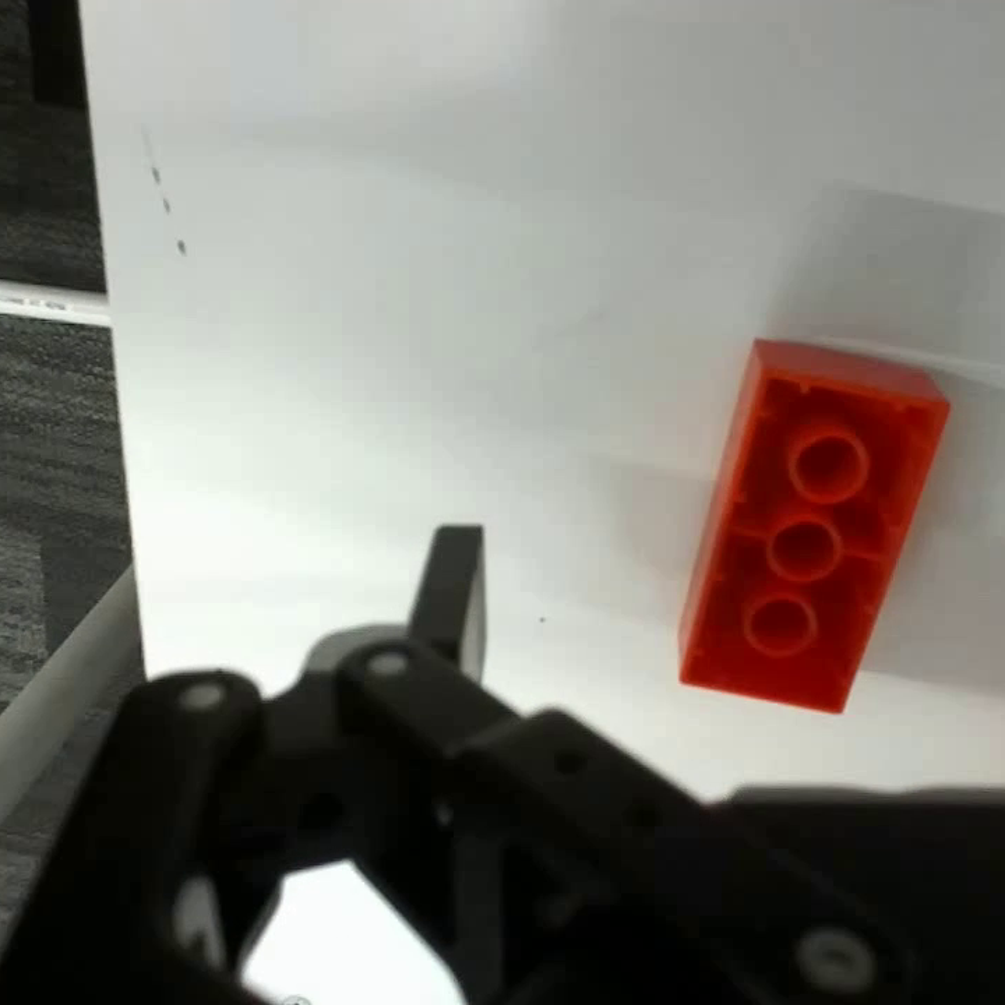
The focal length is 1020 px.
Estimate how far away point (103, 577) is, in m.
1.222
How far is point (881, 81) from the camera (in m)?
0.170
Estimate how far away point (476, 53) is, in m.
0.174
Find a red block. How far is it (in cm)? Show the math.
Pixel: (840, 413)
Opposite edges: (762, 699), (857, 356)
Size in the image = √((857 − 762)² + (699 − 356)²) = 356 px
Physical size ≈ 6.6 cm
Depth = focal length × physical size ÷ size in the image = 1020 × 6.6 ÷ 356 = 18.9 cm
